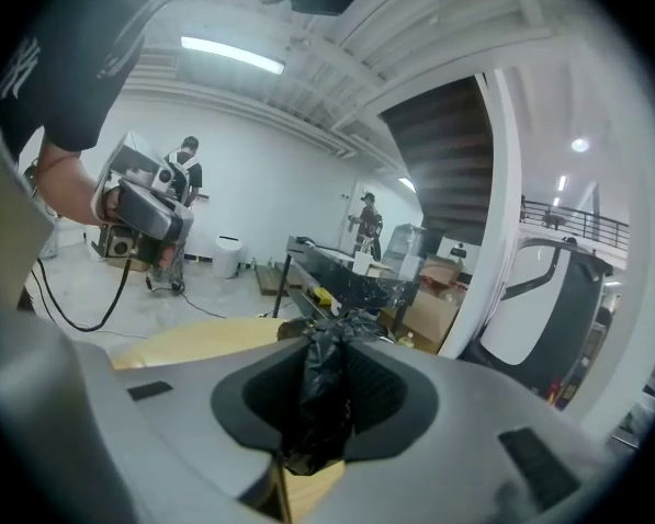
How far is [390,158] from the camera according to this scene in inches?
105.25

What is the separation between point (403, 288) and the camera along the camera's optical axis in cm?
81.4

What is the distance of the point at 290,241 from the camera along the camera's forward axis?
4.804 ft

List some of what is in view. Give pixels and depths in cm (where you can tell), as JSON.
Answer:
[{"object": "crumpled black plastic bag", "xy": [323, 389]}, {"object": "person", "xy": [182, 170]}, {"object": "black workbench", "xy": [347, 280], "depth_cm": 68.7}]

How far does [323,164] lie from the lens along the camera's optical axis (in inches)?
115.31

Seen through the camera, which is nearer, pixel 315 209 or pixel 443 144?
pixel 443 144

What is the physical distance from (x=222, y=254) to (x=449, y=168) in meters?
3.25

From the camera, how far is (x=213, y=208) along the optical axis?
228.3 cm

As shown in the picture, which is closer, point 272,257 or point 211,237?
point 211,237

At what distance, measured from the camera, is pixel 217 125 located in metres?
1.92

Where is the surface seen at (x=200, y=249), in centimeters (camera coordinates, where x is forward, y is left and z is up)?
(234.0, 206.9, 19.8)

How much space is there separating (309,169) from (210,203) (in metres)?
1.82

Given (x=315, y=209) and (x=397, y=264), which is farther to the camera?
(x=315, y=209)

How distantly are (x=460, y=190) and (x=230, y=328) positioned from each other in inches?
108.94

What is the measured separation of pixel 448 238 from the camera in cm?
153.5

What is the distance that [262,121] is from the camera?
211.7cm

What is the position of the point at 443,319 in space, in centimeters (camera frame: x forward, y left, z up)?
(88.0, -70.2, -35.0)

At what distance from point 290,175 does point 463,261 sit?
2813mm
